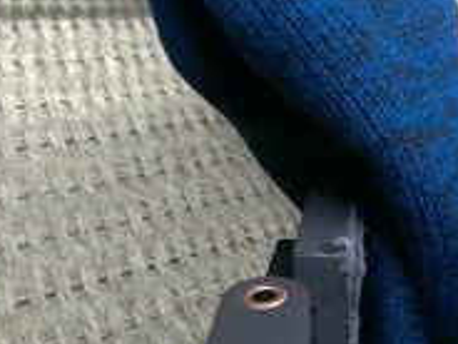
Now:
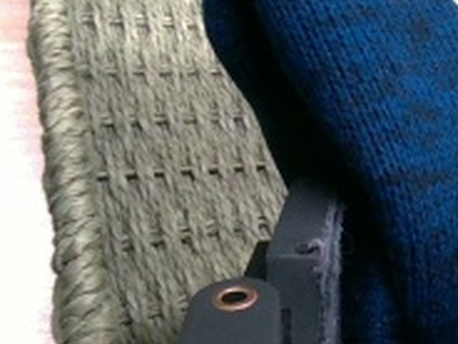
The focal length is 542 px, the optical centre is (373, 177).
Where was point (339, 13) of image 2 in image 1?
moved
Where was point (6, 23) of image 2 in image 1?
out of view
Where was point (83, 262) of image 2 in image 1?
moved
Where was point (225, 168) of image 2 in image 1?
out of view
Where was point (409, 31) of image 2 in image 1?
moved
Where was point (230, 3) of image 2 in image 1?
on the gripper
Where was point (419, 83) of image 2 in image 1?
moved
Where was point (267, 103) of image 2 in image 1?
on the gripper
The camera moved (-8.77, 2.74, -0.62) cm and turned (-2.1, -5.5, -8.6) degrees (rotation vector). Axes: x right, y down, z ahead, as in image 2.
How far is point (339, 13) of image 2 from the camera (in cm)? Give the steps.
Match in image 1: it moved, so can't triangulate
Depth ≈ 8.1 cm
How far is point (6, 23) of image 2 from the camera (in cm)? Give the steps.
Match in image 1: out of view, so can't triangulate
Depth ≈ 22.3 cm
